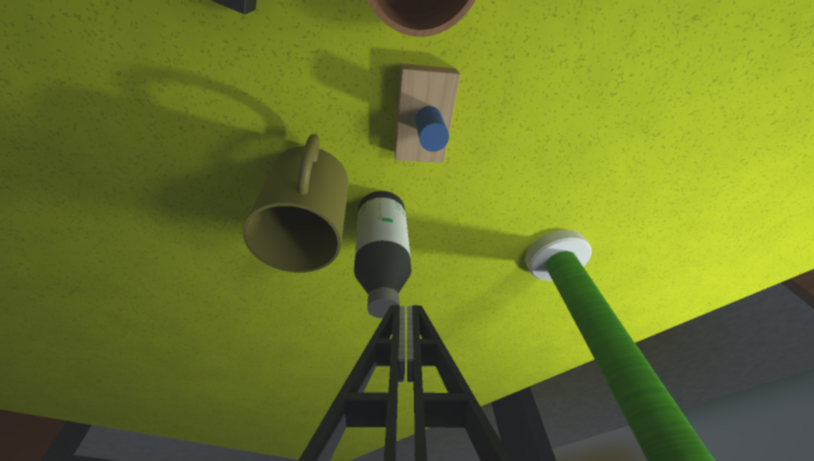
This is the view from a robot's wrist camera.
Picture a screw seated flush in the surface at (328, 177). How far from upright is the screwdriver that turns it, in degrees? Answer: 90 degrees.
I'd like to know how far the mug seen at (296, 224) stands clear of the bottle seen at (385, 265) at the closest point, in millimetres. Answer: 20 mm.
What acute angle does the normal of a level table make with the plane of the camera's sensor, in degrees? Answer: 49 degrees.
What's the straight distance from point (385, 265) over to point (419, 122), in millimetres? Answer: 136 mm.
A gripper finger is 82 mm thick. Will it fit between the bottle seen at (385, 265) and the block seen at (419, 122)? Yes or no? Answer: No.
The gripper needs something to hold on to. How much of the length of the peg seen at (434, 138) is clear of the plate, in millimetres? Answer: 43 mm.
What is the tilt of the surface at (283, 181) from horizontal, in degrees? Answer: 90 degrees.
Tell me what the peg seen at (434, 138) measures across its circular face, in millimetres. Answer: 26 mm.
